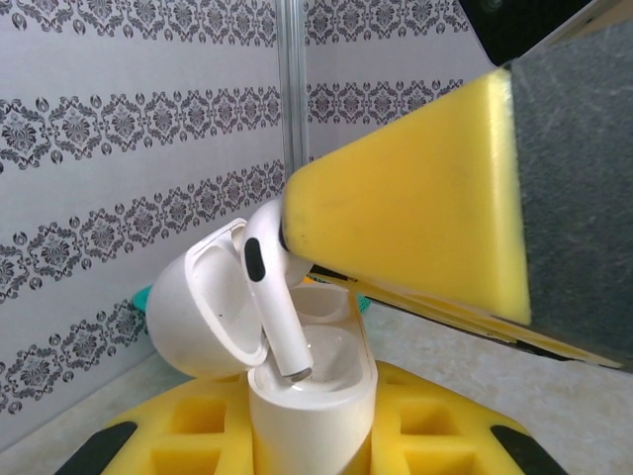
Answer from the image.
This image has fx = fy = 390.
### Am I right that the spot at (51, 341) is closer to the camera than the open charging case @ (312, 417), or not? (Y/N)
N

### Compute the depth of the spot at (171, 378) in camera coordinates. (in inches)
21.2

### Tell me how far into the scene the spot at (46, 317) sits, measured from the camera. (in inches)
18.0

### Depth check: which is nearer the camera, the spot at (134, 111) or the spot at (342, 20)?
spot at (134, 111)

